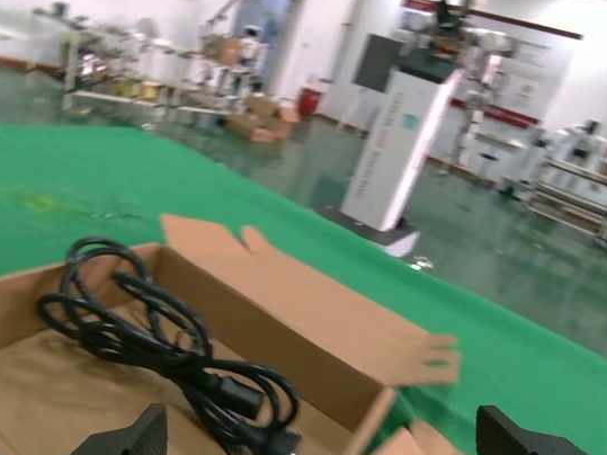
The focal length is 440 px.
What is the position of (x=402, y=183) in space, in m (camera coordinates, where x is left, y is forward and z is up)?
(-0.537, 2.424, 0.241)

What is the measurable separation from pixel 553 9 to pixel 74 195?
21.750ft

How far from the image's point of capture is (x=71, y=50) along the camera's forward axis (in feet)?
13.875

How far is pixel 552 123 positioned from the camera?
576.2 centimetres

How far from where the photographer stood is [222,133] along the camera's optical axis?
480.1cm

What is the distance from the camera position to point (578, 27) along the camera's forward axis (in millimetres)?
5488

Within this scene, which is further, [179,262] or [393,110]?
[393,110]

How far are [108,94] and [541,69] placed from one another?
524.9 cm

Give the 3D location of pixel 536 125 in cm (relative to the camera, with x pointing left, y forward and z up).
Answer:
(-299.2, 574.6, 130.9)

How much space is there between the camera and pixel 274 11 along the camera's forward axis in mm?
5966

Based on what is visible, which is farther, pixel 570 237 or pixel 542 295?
pixel 570 237

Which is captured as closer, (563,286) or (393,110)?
(393,110)

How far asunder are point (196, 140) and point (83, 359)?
13.641 feet

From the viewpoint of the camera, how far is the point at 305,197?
365.5 centimetres

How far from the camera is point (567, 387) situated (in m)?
0.502

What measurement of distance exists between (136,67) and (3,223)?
15.446ft

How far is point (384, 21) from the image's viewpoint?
20.380 feet

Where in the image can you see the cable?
[168, 348]
